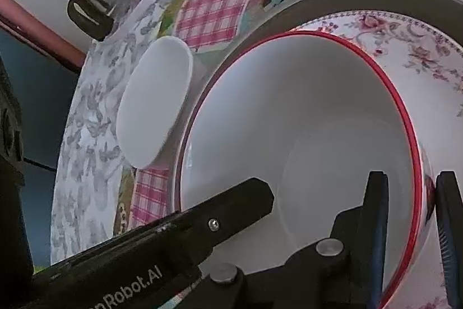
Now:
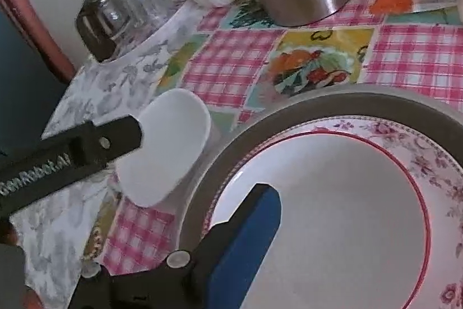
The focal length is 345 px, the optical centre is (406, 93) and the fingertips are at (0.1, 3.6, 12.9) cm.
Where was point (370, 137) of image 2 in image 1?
[357, 35]
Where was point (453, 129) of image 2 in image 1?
[455, 9]
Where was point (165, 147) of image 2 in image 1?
[153, 99]
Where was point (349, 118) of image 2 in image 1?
[331, 17]
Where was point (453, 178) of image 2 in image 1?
[459, 67]
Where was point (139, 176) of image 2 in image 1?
[137, 137]
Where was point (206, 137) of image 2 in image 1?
[189, 78]
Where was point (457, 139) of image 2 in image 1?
[460, 21]
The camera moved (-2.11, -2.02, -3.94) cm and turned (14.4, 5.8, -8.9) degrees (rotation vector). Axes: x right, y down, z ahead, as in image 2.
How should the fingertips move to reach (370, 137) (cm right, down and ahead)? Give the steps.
Same point in image 1: (357, 35)
Lens distortion: small
Without the rotation = (357, 35) rotated by (-14.4, -5.8, 8.9) degrees = (325, 112)
Shift in x = 325 - 370 = -45 px
Pixels from centre = 325 - 406 = -81 px
Depth = (focal length · move right - pixels from centre · move ahead) / shift = (345 · (-2.11) - (-81) · (-3.94)) / (-45) = (-727.95 - 319.14) / (-45) = -1047.09 / (-45) = 23.3 cm
Right of the camera = (x - centre x) · depth / focal length = (370 - 406) · 23.3 / 345 = -2.4 cm
Down from the camera = (y - centre y) · depth / focal length = (137 - 93) · 23.3 / 345 = 3.0 cm
Offset = (right, down, depth) - fingertips = (-2.4, 3.0, 23.3) - (0.1, 3.6, 12.9) = (-2.5, -0.6, 10.4) cm
Would closing now pinch that exact spot? no
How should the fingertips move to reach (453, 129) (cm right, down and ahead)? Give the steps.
Same point in image 1: (455, 9)
Lens distortion: small
Without the rotation = (455, 9) rotated by (-14.4, -5.8, 8.9) degrees = (424, 103)
Shift in x = 424 - 453 = -29 px
Pixels from centre = 424 - 406 = 18 px
Depth = (focal length · move right - pixels from centre · move ahead) / shift = (345 · (-2.11) - 18 · (-3.94)) / (-29) = (-727.95 - (-70.92)) / (-29) = -657.03 / (-29) = 22.7 cm
Right of the camera = (x - centre x) · depth / focal length = (453 - 406) · 22.7 / 345 = 3.1 cm
Down from the camera = (y - centre y) · depth / focal length = (129 - 93) · 22.7 / 345 = 2.4 cm
Offset = (right, down, depth) - fingertips = (3.1, 2.4, 22.7) - (0.1, 3.6, 12.9) = (3.0, -1.2, 9.8) cm
Would closing now pinch that exact spot? no
